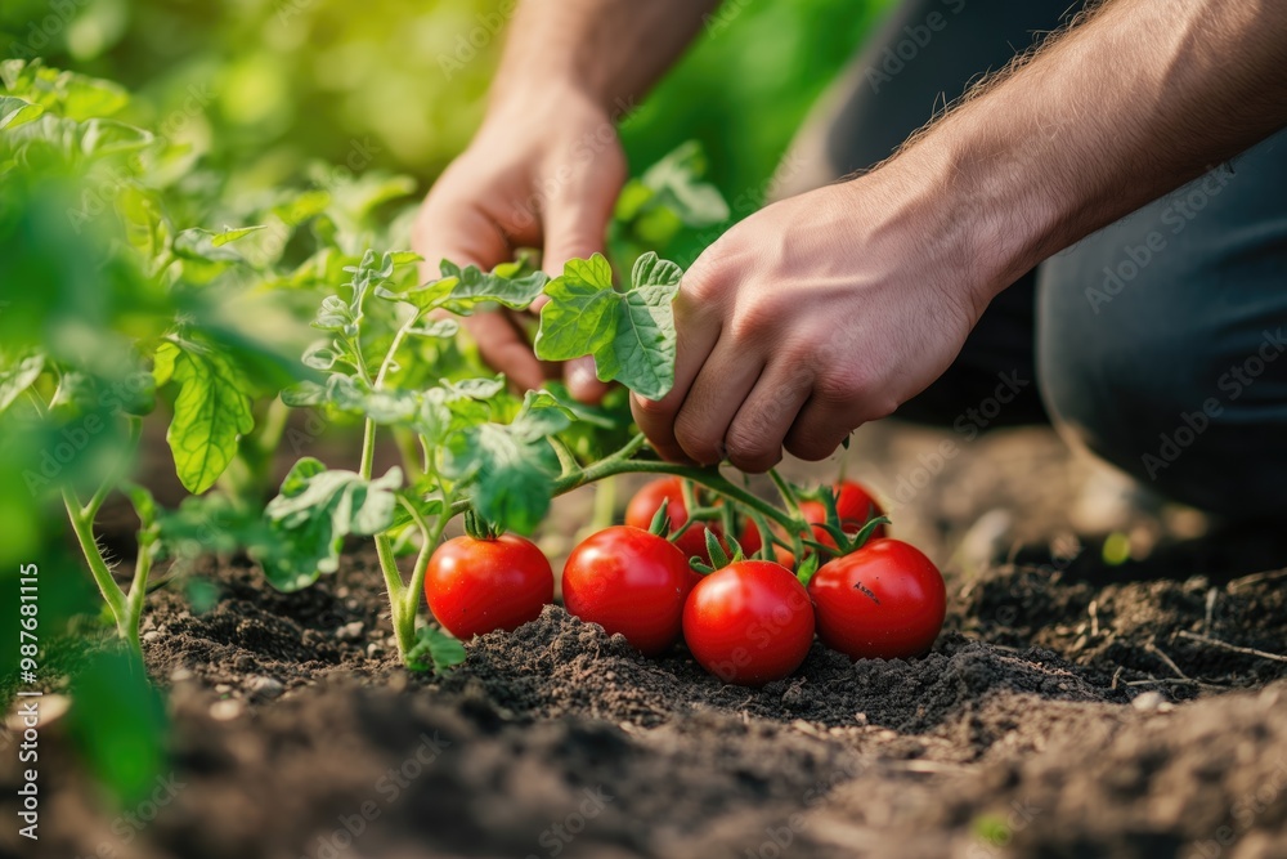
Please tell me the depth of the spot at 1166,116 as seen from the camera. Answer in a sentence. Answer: It's 584 millimeters away.
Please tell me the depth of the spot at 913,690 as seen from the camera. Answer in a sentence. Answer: It's 582 millimeters away.
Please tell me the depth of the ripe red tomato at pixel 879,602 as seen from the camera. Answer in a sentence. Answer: It's 595 millimeters away.
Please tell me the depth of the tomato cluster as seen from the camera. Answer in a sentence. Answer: It's 586 millimeters away.
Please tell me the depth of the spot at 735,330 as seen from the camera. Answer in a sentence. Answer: It's 578 millimeters away.
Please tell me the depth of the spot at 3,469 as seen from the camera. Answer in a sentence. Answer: It's 435 millimeters away.
